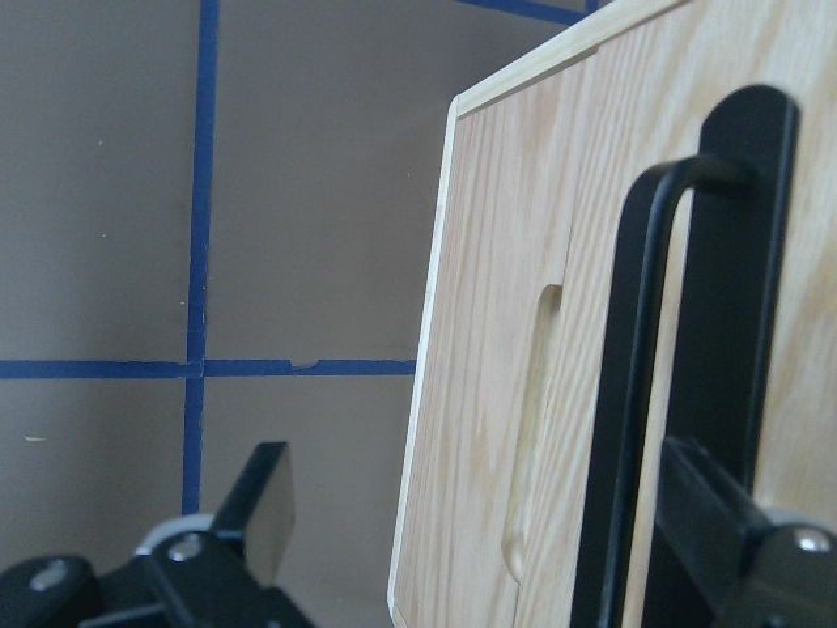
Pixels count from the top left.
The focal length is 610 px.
In the wrist image, what vertical offset does the handle bar at x=628, y=394 have from the end effector's pointing axis, in cm? Just the number. Count down as positive. -2.1
What lateral offset do the fingertips have to make up to be aligned with the handle bar at x=628, y=394, in cm? Just the number. Positive means right. +3.6
